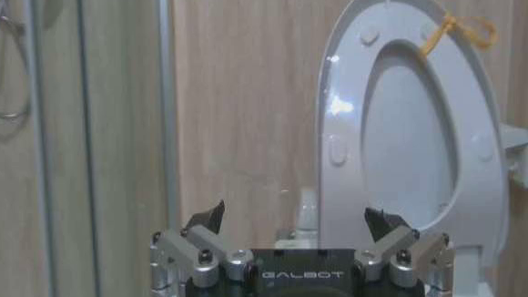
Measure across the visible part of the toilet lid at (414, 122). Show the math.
Real span ~ 36.8 cm
Edges: (317, 122), (497, 122)
Span in the image = 497 - 317 = 180 px
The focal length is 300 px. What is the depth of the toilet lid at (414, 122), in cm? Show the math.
Depth = focal length * real span / span in the image = 300 * 36.8 / 180 = 61.3 cm
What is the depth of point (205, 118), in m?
0.936
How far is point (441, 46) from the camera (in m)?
0.627
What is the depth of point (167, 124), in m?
0.902
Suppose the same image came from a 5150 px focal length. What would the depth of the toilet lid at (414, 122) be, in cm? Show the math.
Depth = focal length * real span / span in the image = 5150 * 36.8 / 180 = 1052.9 cm
